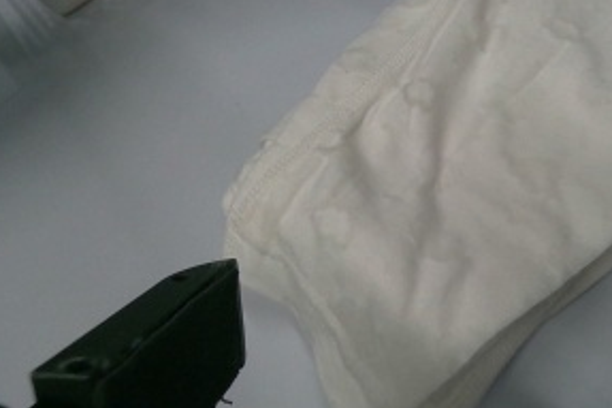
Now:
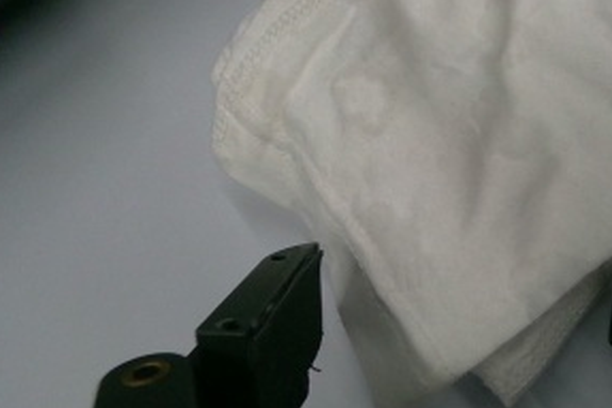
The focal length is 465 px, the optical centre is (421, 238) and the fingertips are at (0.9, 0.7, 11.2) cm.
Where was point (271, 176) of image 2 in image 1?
[268, 279]
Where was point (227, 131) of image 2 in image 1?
[234, 247]
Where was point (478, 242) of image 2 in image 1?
[414, 322]
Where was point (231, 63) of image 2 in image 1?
[238, 197]
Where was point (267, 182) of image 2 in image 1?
[265, 284]
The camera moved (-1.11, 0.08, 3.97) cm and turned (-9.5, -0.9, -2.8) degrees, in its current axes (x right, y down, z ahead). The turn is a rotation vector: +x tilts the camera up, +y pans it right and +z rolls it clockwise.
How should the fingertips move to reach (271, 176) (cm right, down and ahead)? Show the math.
In image 1: (268, 279)
Lens distortion: small
Without the rotation = (268, 279) rotated by (9.5, 0.9, 2.8) degrees = (276, 194)
Parallax in y = 194 - 176 = 18 px
Pixels from centre = 194 - 238 = -44 px
Depth = (focal length * move down - pixels from centre * move ahead) / parallax = (465 * 0.08 - (-44) * 3.97) / 18 = (37.2 - (-174.68)) / 18 = 211.88 / 18 = 11.8 cm
Right of the camera = (x - centre x) * depth / focal length = (271 - 421) * 11.8 / 465 = -3.8 cm
Down from the camera = (y - centre y) * depth / focal length = (176 - 238) * 11.8 / 465 = -1.6 cm
Offset = (right, down, depth) - fingertips = (-3.8, -1.6, 11.8) - (0.9, 0.7, 11.2) = (-4.7, -2.3, 0.6) cm
Between the fingers? no
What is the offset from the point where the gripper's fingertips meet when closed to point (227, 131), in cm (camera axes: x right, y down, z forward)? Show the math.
In image 1: (234, 247)
Lens distortion: small
Without the rotation = (234, 247) rotated by (9.5, 0.9, 2.8) degrees = (242, 161)
Parallax in y = 161 - 131 = 30 px
Pixels from centre = 161 - 238 = -77 px
Depth = (focal length * move down - pixels from centre * move ahead) / parallax = (465 * 0.08 - (-77) * 3.97) / 30 = (37.2 - (-305.69)) / 30 = 342.89 / 30 = 11.4 cm
Right of the camera = (x - centre x) * depth / focal length = (227 - 421) * 11.4 / 465 = -4.8 cm
Down from the camera = (y - centre y) * depth / focal length = (131 - 238) * 11.4 / 465 = -2.6 cm
Offset = (right, down, depth) - fingertips = (-4.8, -2.6, 11.4) - (0.9, 0.7, 11.2) = (-5.7, -3.3, 0.2) cm
Between the fingers? no
